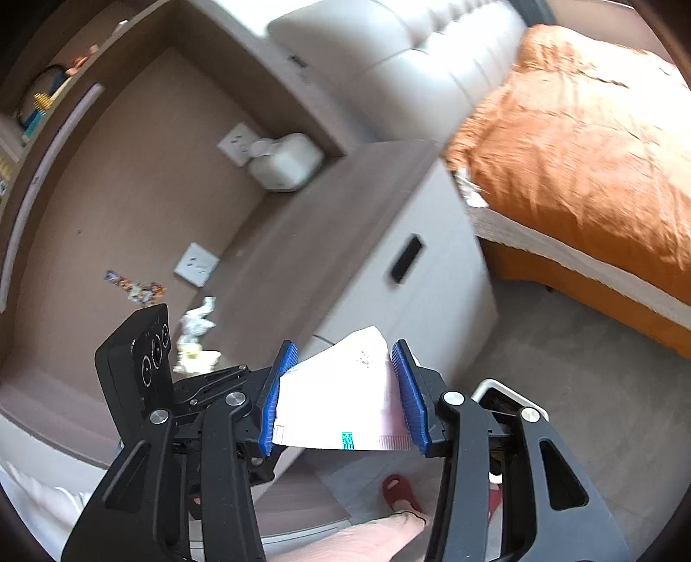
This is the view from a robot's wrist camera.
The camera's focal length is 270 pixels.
Query: quick check: the bedside cabinet seen at [345, 242] or the white-rimmed bin seen at [509, 391] closer to cam?
Result: The bedside cabinet
Query: Point [523, 146] — depth?
Result: 52.4cm
Query: camera distance: point [215, 457] less than point [198, 302]?
Result: Yep
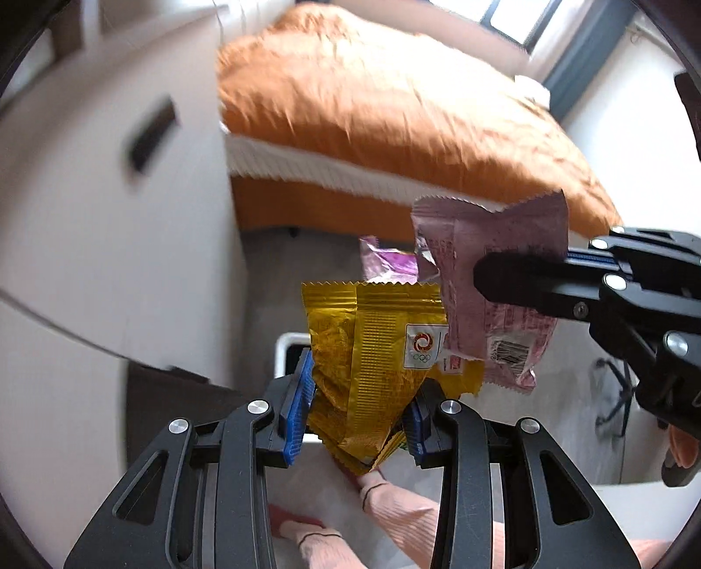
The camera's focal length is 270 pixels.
Query: quick check: the crumpled gold foil wrapper seen at [377, 349] or the pink wrapper seen at [464, 240] closer to cam?
Result: The crumpled gold foil wrapper
Query: Point [458, 89] — depth?
Result: 75.0cm
Query: camera distance: point [359, 156] less than point [160, 252]?
Result: Nope
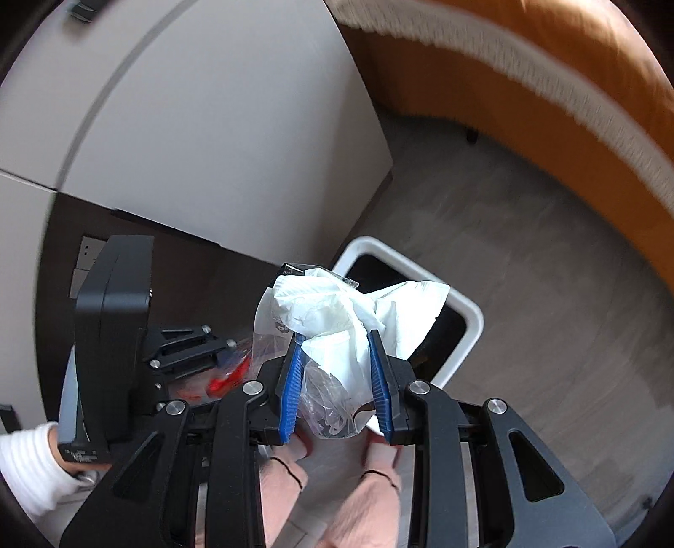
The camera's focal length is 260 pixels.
Query: quick check: point [472, 177] or the white cabinet seen at [202, 126] closer to cam?
Result: The white cabinet seen at [202, 126]
Query: Point [548, 329] — depth?
Result: 44.8cm
Query: camera distance: point [168, 373] less than point [400, 242]?
Result: Yep
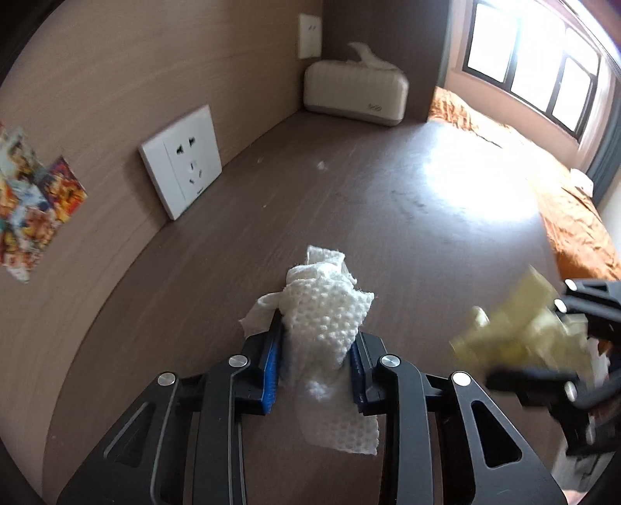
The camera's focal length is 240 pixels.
Query: quick check: the white tissue seen at [324, 330] or the table seen at [388, 218] closer to cam?
Result: The white tissue
Query: Point [477, 91] — depth?
Result: 140.2cm
Query: camera distance: point [275, 116] less than the socket seen at [183, 165]?
Result: Nope
